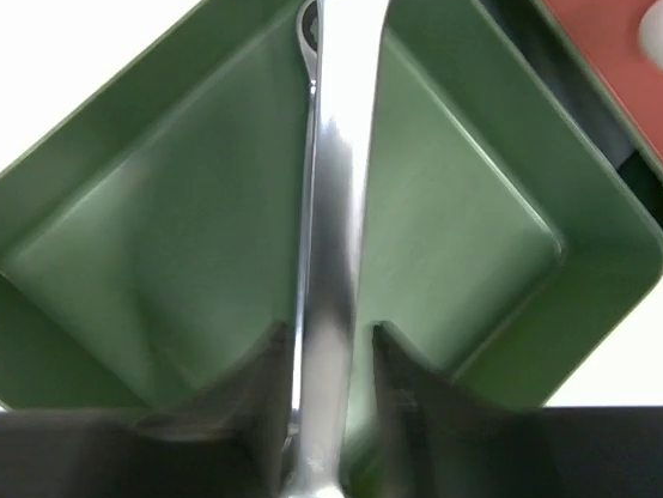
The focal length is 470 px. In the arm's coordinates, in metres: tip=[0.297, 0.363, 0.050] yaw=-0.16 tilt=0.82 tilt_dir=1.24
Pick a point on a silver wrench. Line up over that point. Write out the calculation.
Silver wrench: at (334, 196)
Spot straight below the gripper: (331, 332)
Error right in the image ≈ -0.006 m
Error up in the image ≈ 0.039 m
Image right, in the arm's axes = (cos(yaw), sin(yaw)) = (cos(-0.16), sin(-0.16)) = (0.987, -0.159)
Image up, in the arm's axes = (-sin(yaw), cos(yaw)) = (0.159, 0.987)
Move = error right × image right + error up × image up = -0.006 × (0.987, -0.159) + 0.039 × (0.159, 0.987) = (0.000, 0.039) m
New position = tip + move = (0.297, 0.363) + (0.000, 0.039) = (0.297, 0.402) m
Distance to move = √(0.000² + 0.039²) = 0.039 m
Lined up before moving (within 0.02 m)? 0.039 ≥ 0.02, so no
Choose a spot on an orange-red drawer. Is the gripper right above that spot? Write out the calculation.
Orange-red drawer: at (601, 76)
Spot straight below the gripper: (331, 332)
Error right in the image ≈ 0.078 m
Error up in the image ≈ 0.077 m
Image right, in the arm's axes = (cos(yaw), sin(yaw)) = (cos(-0.16), sin(-0.16)) = (0.987, -0.159)
Image up, in the arm's axes = (-sin(yaw), cos(yaw)) = (0.159, 0.987)
Move = error right × image right + error up × image up = 0.078 × (0.987, -0.159) + 0.077 × (0.159, 0.987) = (0.089, 0.064) m
New position = tip + move = (0.297, 0.363) + (0.089, 0.064) = (0.386, 0.427) m
Distance to move = √(0.089² + 0.064²) = 0.110 m
Lined up (within 0.02 m)? 0.110 ≥ 0.02, so no
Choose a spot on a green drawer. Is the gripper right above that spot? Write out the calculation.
Green drawer: at (129, 219)
Spot straight below the gripper: (331, 332)
Error right in the image ≈ -0.073 m
Error up in the image ≈ 0.038 m
Image right, in the arm's axes = (cos(yaw), sin(yaw)) = (cos(-0.16), sin(-0.16)) = (0.987, -0.159)
Image up, in the arm's axes = (-sin(yaw), cos(yaw)) = (0.159, 0.987)
Move = error right × image right + error up × image up = -0.073 × (0.987, -0.159) + 0.038 × (0.159, 0.987) = (-0.066, 0.049) m
New position = tip + move = (0.297, 0.363) + (-0.066, 0.049) = (0.231, 0.412) m
Distance to move = √((-0.066)² + 0.049²) = 0.082 m
Lined up (within 0.02 m)? 0.082 ≥ 0.02, so no
